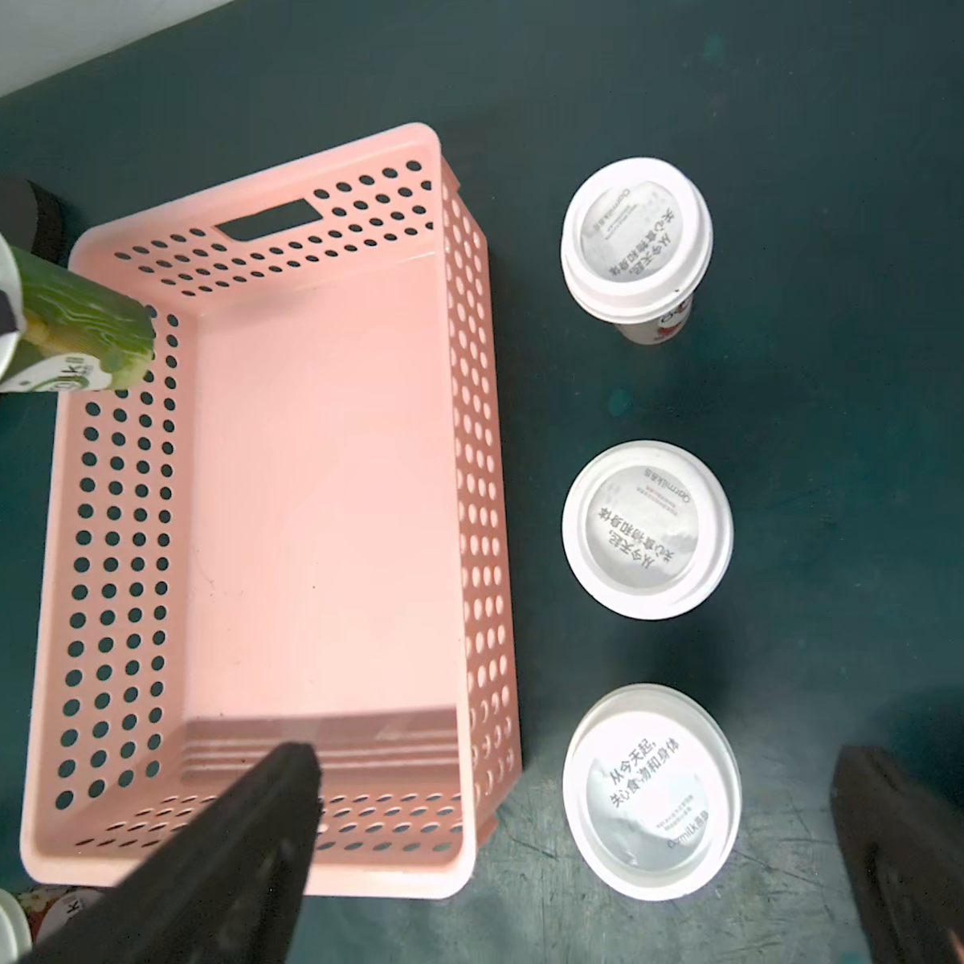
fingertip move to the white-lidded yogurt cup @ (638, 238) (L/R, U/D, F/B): 1.3 inches right / 2.6 inches up / 8.3 inches forward
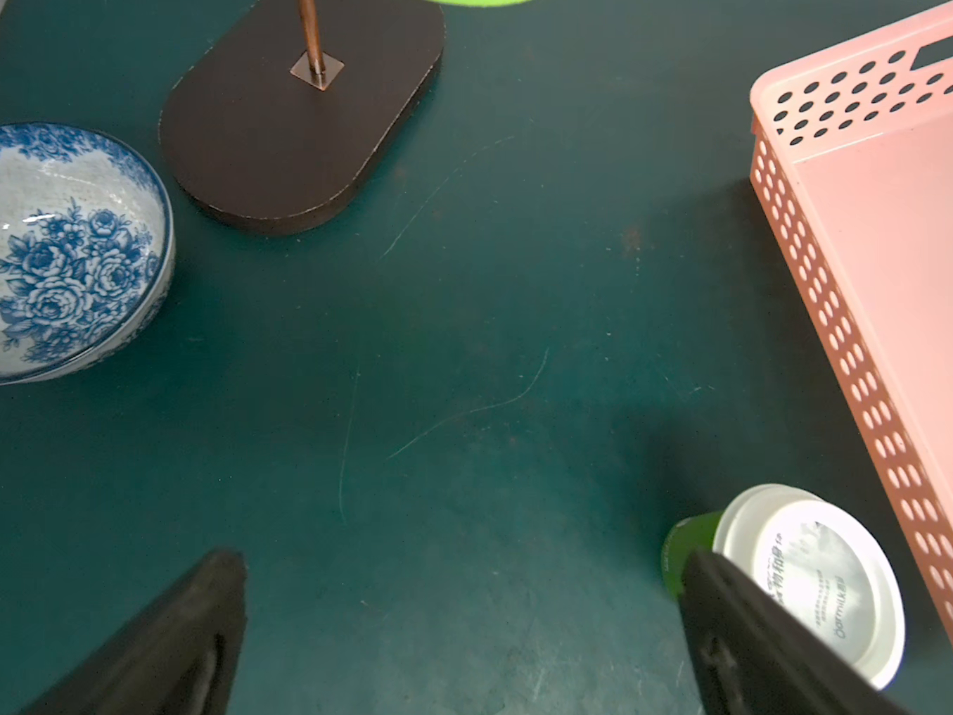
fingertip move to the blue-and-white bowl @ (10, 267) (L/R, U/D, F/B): 8.9 inches left / 0.1 inches up / 6.1 inches forward
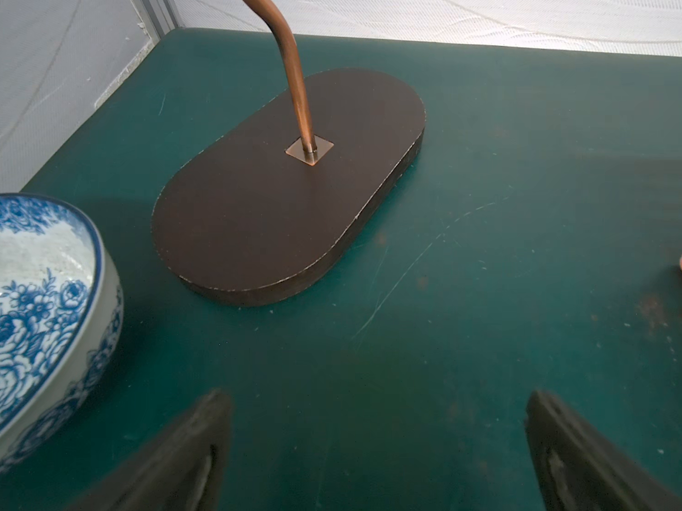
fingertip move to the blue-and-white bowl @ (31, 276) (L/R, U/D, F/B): 6.9 inches left / 0.0 inches up / 2.6 inches forward
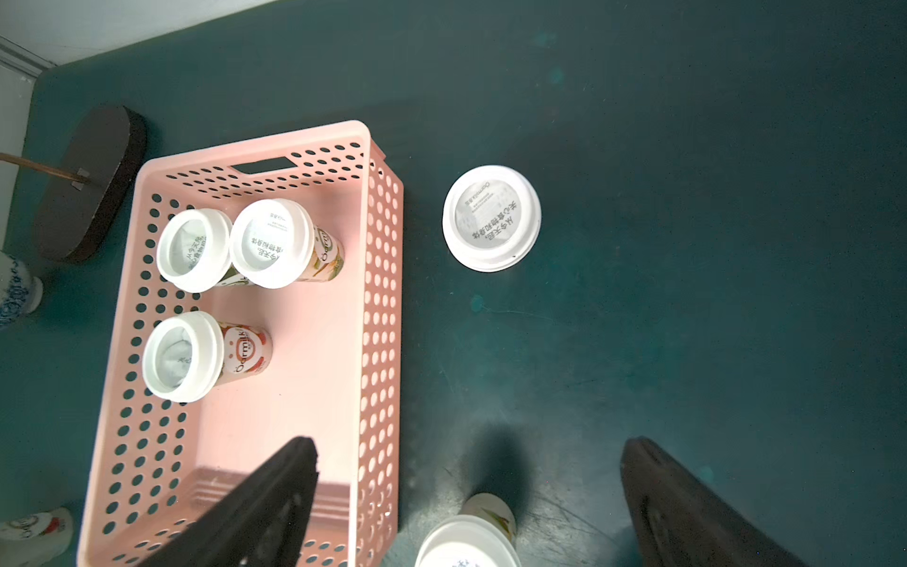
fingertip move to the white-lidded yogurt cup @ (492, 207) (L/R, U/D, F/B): 0.9 inches right / 1.1 inches up / 6.5 inches forward
